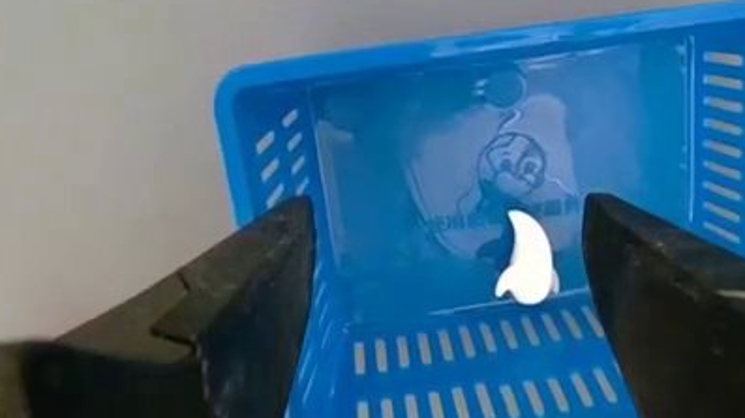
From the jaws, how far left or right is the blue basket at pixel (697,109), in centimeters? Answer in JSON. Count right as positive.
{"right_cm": 8.9}
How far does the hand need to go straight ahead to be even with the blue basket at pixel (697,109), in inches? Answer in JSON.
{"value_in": 3.5}
